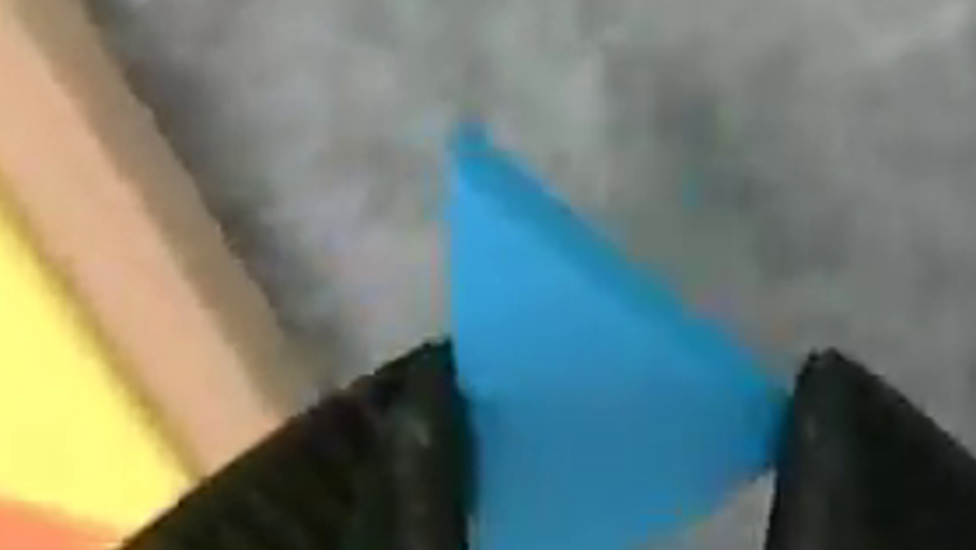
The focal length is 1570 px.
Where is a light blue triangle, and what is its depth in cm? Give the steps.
Position in the image: (564, 366)
Edges: (467, 399), (785, 374)
Size in pixels = sqrt((785 - 467)**2 + (399 - 374)**2) = 319 px
Actual size ~ 2.6 cm
Depth = focal length * actual size / size in pixels = 1570 * 2.6 / 319 = 12.8 cm
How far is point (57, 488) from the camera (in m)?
0.133
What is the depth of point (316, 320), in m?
0.137
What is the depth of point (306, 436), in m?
0.113
